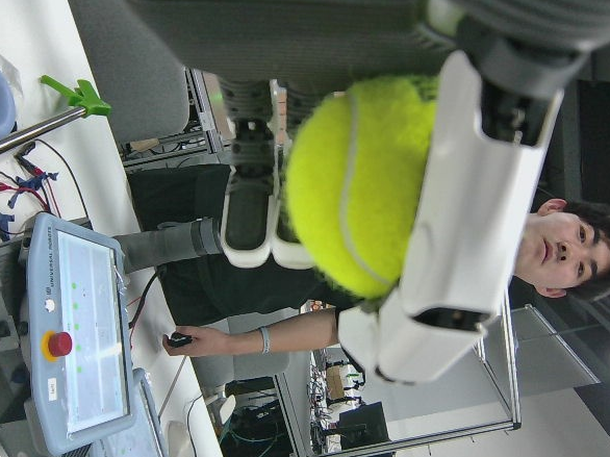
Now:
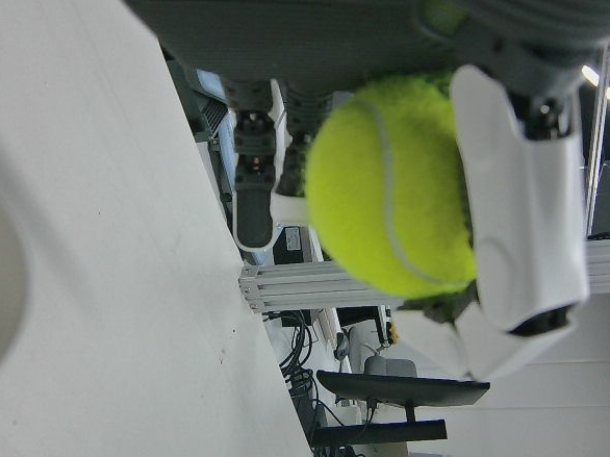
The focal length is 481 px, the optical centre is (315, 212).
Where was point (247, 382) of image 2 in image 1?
out of view
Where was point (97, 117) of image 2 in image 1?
out of view
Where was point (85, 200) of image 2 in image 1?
out of view
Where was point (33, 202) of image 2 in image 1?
out of view
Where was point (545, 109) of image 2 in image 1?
on the gripper
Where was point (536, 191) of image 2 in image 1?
moved
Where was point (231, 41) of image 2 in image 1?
on the gripper
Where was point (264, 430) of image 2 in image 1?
out of view
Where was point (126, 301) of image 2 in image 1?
out of view
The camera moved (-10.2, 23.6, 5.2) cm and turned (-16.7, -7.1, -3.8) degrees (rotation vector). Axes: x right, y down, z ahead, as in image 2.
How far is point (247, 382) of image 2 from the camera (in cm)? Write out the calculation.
In image 1: out of view, so can't triangulate
Depth by eye ≈ 65.6 cm
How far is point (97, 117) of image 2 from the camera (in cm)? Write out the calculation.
In image 1: out of view, so can't triangulate
Depth by eye ≈ 40.7 cm
